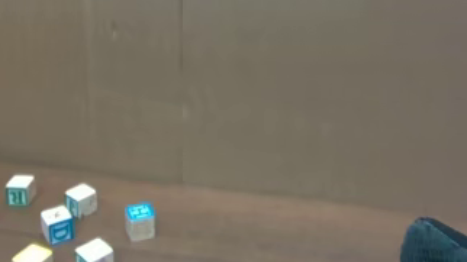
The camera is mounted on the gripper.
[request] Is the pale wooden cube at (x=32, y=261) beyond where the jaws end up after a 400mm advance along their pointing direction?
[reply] nope
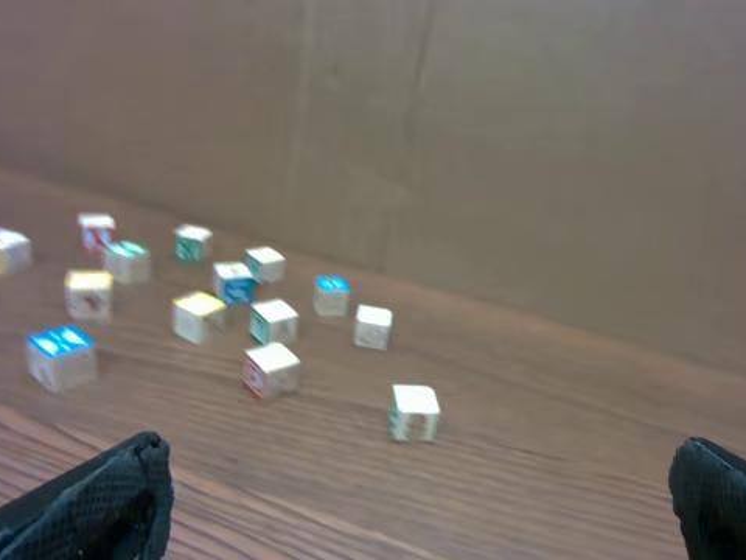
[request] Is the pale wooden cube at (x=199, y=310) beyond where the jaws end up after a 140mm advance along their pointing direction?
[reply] yep
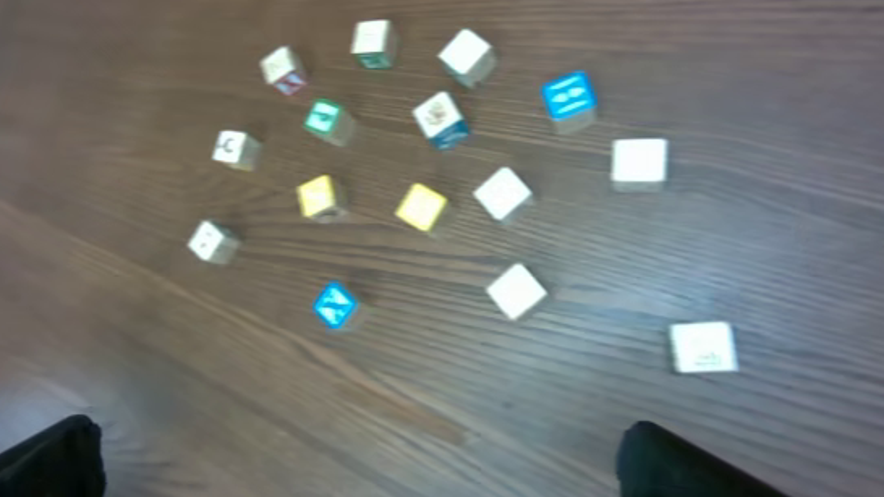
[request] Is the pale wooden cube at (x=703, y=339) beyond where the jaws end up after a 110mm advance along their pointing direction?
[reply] yep
